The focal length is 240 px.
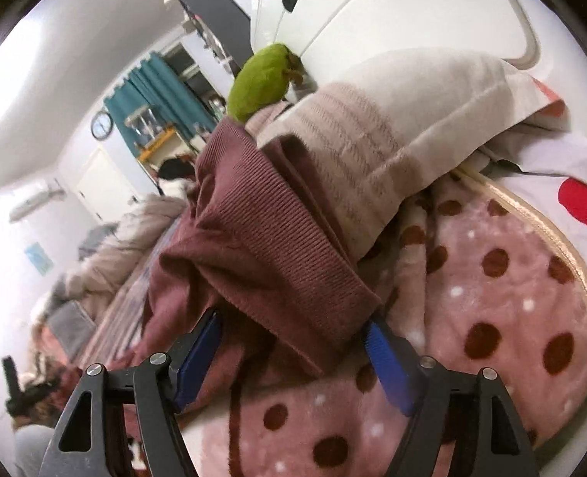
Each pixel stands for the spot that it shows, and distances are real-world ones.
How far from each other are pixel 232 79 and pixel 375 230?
10.300 ft

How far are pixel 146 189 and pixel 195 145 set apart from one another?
40.23 inches

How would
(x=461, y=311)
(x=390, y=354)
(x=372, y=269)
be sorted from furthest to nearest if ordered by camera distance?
(x=372, y=269), (x=461, y=311), (x=390, y=354)

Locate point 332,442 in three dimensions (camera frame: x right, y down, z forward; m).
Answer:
(0.020, 0.099, 0.083)

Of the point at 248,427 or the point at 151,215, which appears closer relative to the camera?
the point at 248,427

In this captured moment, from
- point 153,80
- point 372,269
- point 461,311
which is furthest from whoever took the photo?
point 153,80

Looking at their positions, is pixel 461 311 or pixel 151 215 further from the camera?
pixel 151 215

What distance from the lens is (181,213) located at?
131.7 centimetres

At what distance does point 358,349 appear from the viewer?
0.387 feet

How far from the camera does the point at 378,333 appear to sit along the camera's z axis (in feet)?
0.292

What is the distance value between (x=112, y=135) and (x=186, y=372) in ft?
12.218

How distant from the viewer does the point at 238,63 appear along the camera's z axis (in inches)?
45.95

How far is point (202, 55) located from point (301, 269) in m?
3.381

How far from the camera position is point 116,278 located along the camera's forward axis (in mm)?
873

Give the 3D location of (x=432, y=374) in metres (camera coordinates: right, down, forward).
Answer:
(0.047, 0.044, 0.059)

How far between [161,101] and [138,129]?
1.478ft

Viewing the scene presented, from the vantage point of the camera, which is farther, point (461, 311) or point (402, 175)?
point (402, 175)

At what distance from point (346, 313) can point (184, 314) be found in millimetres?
87

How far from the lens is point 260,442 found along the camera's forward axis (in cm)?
9.9

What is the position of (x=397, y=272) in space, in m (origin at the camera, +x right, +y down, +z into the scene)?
(0.064, 0.020, 0.135)

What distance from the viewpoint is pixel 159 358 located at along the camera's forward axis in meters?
0.067

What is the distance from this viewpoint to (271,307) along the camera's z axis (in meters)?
0.099

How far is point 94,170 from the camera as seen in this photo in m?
2.515
